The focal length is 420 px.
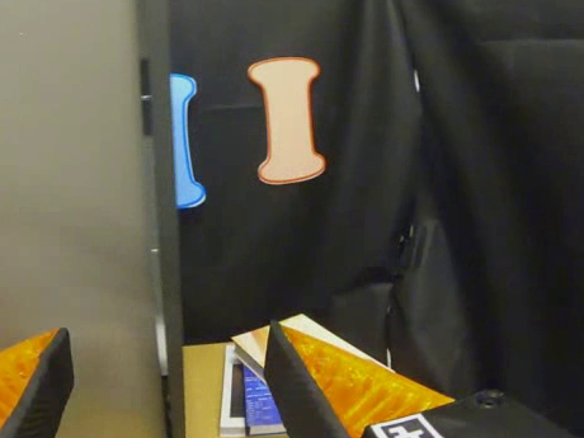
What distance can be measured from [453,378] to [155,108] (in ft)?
3.218

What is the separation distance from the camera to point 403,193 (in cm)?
94.1

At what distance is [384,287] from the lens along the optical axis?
1017 millimetres

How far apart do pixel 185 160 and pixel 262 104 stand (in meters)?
0.212

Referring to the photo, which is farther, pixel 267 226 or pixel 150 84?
pixel 267 226

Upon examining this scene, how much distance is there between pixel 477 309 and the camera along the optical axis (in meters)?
0.830

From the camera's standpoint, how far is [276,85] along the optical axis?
79.7cm

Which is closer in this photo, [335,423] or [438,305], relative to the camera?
[335,423]

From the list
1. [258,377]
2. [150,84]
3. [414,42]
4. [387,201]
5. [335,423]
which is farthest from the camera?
[387,201]

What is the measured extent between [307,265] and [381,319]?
271mm

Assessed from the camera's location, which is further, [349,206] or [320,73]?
[349,206]

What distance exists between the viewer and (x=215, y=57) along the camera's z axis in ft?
2.381

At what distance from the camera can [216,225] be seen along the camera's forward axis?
83.2 cm

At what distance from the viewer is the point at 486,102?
696 mm

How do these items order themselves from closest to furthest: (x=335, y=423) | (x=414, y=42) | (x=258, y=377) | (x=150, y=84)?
1. (x=335, y=423)
2. (x=150, y=84)
3. (x=258, y=377)
4. (x=414, y=42)

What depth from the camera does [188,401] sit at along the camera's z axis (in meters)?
0.665

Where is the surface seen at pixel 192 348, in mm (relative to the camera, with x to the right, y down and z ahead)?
(-199, 329, 823)

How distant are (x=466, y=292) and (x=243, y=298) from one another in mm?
526

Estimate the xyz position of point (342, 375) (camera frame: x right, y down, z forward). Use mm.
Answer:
(19, 56, 119)

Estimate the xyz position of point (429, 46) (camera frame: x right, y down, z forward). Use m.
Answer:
(0.334, -0.402, 0.779)

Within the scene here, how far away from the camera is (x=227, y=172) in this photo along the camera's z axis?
807 millimetres

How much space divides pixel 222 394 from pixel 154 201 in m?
0.542

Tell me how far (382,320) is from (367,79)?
67.5cm
